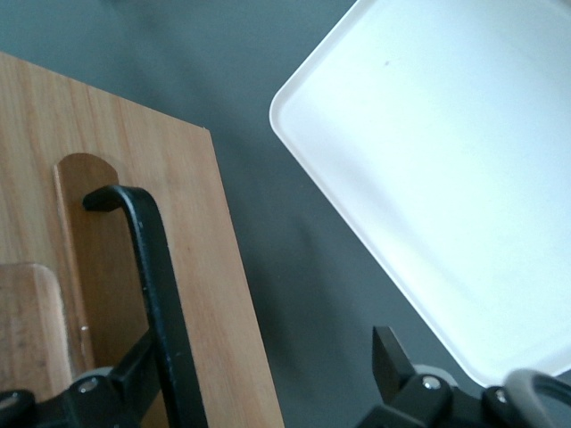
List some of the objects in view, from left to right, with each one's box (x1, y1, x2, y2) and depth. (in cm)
black metal handle: [83, 185, 208, 428], 11.3 cm
white plastic tray: [270, 0, 571, 385], 33.3 cm

